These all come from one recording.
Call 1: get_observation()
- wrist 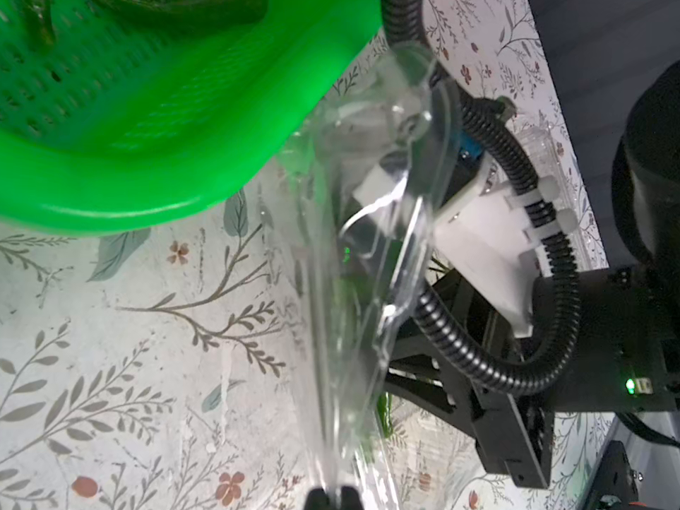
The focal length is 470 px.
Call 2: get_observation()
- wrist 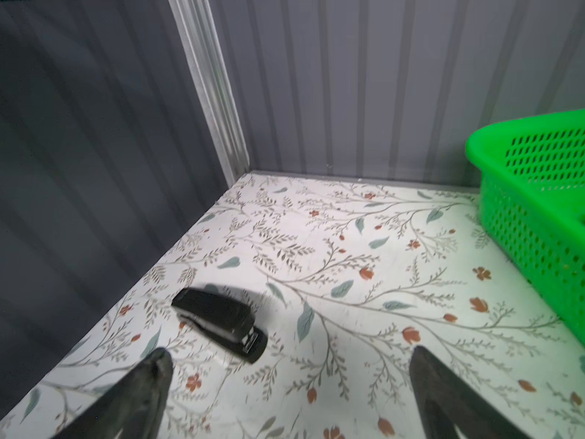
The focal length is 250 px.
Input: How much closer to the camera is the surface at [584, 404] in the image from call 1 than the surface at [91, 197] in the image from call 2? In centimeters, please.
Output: 8.8 cm
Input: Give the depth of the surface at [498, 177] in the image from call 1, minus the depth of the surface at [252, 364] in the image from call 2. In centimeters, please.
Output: -3.6 cm
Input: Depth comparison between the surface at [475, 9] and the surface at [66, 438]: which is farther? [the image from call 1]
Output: the surface at [475, 9]
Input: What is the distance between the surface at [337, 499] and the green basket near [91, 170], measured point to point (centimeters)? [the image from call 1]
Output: ~8.3 cm
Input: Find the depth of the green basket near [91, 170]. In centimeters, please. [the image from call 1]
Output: ~10.4 cm
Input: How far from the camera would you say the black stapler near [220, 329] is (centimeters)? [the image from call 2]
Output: ~20.9 cm
